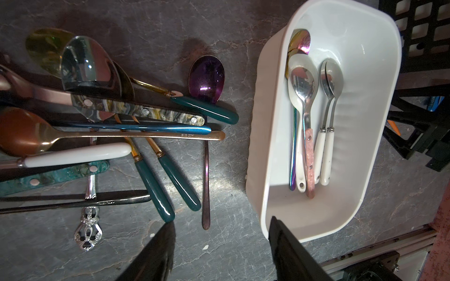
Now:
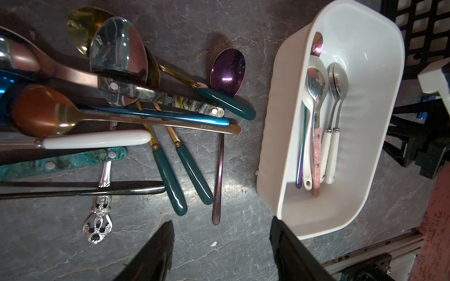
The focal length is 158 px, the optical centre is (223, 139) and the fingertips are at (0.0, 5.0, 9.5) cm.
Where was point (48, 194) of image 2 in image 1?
[37, 208]
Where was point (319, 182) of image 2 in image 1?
[313, 184]
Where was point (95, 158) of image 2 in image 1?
[77, 173]
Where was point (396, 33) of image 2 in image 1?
[389, 25]
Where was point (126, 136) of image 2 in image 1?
[105, 150]
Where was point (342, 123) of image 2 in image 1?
[337, 122]
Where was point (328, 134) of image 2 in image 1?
[322, 134]
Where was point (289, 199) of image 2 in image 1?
[282, 201]
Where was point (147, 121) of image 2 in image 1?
[126, 134]
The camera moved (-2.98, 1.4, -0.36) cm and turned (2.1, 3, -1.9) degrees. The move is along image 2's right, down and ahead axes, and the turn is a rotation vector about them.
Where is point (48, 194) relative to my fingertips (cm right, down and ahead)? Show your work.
Match in image 1: (37, 208)
Lens distortion: small
Corrected for the turn = (37, 208) rotated by (-2.1, -3, 1.9) degrees = (10, 213)
Parallax in x = 10 - 48 = -38 px
Pixels from centre = 10 - 223 = -213 px
Depth = (focal length * move right - pixels from centre * move ahead) / parallax = (158 * (-2.98) - (-213) * (-0.36)) / (-38) = (-470.84 - 76.68) / (-38) = -547.52 / (-38) = 14.4 cm
Right of the camera ≈ -16.0 cm
Down from the camera ≈ 4.8 cm
From the fingertips = (right, down, depth) - fingertips = (-16.0, 4.8, 14.4) - (0.0, 5.0, 9.5) = (-16.0, -0.2, 4.9) cm
Between the fingers? no
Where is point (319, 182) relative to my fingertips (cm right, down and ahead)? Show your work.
Match in image 1: (313, 184)
Lens distortion: small
Corrected for the turn = (313, 184) rotated by (-2.1, -3, 1.9) degrees = (302, 192)
Parallax in x = 302 - 319 = -17 px
Pixels from centre = 302 - 223 = 79 px
Depth = (focal length * move right - pixels from centre * move ahead) / parallax = (158 * (-2.98) - 79 * (-0.36)) / (-17) = (-470.84 - (-28.44)) / (-17) = -442.4 / (-17) = 26.0 cm
Right of the camera ≈ 15.8 cm
Down from the camera ≈ 6.7 cm
From the fingertips = (right, down, depth) - fingertips = (15.8, 6.7, 26.0) - (0.0, 5.0, 9.5) = (15.8, 1.7, 16.5) cm
Between the fingers? no
